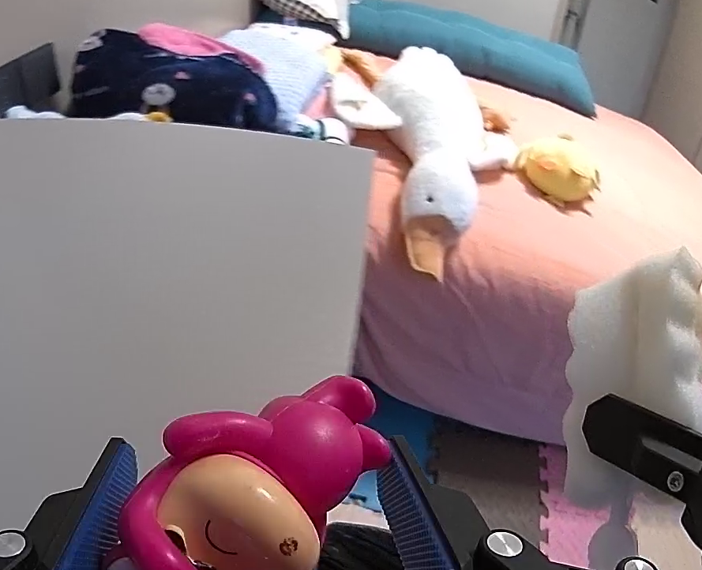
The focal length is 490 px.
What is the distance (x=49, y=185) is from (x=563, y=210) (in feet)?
3.465

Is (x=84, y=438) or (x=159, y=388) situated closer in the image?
(x=84, y=438)

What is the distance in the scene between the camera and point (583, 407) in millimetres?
134

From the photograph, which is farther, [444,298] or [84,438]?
[444,298]

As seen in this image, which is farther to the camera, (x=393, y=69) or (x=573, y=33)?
(x=573, y=33)

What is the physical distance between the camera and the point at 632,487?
117 millimetres

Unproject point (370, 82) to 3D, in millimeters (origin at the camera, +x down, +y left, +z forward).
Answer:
(-650, -84, 1477)

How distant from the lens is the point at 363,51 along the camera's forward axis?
1.773 m

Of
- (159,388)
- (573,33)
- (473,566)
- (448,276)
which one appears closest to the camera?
(473,566)

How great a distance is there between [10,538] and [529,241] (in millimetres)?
972

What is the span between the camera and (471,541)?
7.8cm

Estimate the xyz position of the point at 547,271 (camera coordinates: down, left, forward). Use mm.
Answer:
(-32, -381, 889)

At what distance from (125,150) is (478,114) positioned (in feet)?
3.212

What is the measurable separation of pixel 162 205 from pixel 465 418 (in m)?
0.910

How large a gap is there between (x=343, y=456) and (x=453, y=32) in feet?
6.627

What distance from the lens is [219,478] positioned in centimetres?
7.8

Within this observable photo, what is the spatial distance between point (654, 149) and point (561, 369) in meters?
1.411

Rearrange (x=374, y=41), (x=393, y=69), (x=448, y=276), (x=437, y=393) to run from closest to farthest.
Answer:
1. (x=448, y=276)
2. (x=437, y=393)
3. (x=393, y=69)
4. (x=374, y=41)

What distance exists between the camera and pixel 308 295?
0.284 m

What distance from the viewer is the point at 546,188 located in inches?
43.59

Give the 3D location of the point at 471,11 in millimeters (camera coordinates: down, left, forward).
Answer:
(-1638, -789, 2545)

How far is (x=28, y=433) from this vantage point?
181mm

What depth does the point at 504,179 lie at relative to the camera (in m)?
1.117
